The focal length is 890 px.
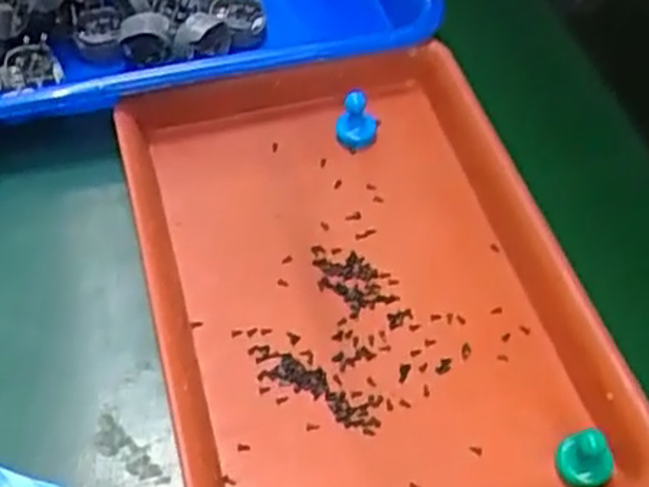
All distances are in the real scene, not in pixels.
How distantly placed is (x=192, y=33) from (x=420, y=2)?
0.110 m

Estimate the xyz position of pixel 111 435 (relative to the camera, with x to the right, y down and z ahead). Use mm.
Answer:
(-76, 69, 314)

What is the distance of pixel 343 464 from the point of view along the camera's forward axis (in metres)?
0.309

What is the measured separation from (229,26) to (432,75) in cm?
10.5

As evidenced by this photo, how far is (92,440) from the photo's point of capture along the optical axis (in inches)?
12.32

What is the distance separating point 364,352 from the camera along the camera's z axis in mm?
338

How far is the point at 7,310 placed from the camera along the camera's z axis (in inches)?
13.89

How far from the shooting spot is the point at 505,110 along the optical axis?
0.524 metres

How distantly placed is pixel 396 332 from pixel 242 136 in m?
0.129

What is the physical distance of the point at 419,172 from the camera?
39.9 centimetres

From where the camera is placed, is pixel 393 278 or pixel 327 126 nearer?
pixel 393 278

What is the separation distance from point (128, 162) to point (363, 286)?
12.2cm

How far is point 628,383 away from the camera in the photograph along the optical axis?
1.020ft

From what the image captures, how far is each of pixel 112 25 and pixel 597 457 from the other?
0.310 meters

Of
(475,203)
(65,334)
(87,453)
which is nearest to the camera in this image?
(87,453)

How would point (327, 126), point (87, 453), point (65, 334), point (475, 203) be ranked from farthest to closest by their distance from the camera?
point (327, 126)
point (475, 203)
point (65, 334)
point (87, 453)

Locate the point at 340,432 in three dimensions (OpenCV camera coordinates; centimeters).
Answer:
(0.6, 6.8, 31.6)

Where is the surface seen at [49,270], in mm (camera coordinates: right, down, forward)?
(-116, 11, 369)

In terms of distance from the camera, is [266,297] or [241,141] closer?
[266,297]

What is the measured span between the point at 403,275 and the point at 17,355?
15.5 cm

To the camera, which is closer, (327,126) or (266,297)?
(266,297)

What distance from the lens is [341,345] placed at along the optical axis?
338 mm

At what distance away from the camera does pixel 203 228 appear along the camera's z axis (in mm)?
382
